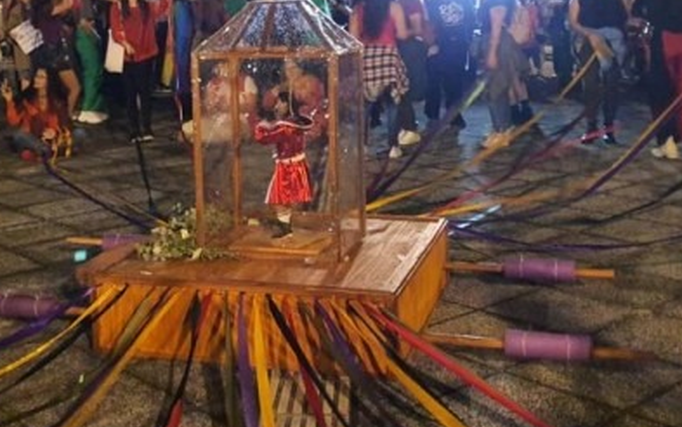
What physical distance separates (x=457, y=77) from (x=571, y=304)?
21.4 ft

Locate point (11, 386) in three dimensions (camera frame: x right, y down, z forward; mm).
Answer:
(-1520, 795, 4873)

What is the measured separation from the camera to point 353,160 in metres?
5.61

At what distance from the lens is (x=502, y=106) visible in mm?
10675

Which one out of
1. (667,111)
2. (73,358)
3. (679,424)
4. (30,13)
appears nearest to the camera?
(679,424)

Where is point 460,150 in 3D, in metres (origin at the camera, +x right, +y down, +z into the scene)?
(1.17, -0.63, 10.49)

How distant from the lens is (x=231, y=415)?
154 inches

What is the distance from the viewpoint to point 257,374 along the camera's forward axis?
14.6 feet

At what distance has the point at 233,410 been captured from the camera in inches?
155

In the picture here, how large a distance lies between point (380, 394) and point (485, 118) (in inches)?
314

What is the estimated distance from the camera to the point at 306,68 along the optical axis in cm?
548

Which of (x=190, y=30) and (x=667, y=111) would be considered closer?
(x=667, y=111)

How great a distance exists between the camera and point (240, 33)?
5.35 meters

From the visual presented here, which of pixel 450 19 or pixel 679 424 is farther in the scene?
pixel 450 19

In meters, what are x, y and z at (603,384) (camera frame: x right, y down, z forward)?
(1.16, 0.76, 4.84)

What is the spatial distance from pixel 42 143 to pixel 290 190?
537 centimetres

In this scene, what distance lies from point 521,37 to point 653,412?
265 inches

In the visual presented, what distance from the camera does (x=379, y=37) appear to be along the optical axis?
33.7 feet

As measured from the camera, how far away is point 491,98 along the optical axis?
10.6 metres

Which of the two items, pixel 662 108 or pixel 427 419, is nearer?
pixel 427 419

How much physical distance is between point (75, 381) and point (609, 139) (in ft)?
23.1

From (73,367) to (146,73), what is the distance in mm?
6753

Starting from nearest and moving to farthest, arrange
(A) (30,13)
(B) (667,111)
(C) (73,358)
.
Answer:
1. (C) (73,358)
2. (B) (667,111)
3. (A) (30,13)
